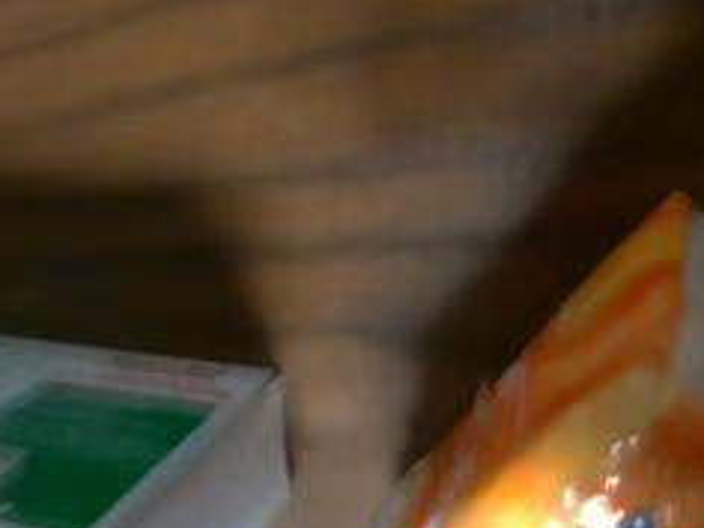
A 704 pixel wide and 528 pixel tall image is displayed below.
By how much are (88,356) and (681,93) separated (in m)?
0.109

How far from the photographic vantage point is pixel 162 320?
16.6 centimetres

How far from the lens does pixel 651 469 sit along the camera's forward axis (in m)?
0.083

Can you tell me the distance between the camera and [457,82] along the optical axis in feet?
0.428

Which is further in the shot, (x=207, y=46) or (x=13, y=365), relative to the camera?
(x=13, y=365)

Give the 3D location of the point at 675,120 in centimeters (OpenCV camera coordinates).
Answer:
(4.2, -1.8, 12.1)

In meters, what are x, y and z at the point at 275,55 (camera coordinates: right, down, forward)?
(-0.010, -0.030, 0.140)

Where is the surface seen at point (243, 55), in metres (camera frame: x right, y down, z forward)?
(-0.015, -0.030, 0.142)

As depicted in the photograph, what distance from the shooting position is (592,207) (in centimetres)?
12.9

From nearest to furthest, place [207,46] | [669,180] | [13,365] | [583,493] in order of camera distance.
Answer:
[583,493] < [669,180] < [207,46] < [13,365]

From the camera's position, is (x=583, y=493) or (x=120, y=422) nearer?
(x=583, y=493)

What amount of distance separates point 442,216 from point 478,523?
56mm

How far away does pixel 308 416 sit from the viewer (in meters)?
0.161

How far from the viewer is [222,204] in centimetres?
15.3

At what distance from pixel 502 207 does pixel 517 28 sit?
0.025 m

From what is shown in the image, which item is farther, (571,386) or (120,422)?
(120,422)

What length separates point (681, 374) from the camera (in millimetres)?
85

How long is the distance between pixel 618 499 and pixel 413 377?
68mm

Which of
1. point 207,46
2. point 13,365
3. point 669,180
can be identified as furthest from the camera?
point 13,365

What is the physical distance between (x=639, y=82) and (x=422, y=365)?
5.5 centimetres

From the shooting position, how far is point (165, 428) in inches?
5.78

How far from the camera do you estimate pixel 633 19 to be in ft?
0.388

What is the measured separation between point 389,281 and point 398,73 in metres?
0.032
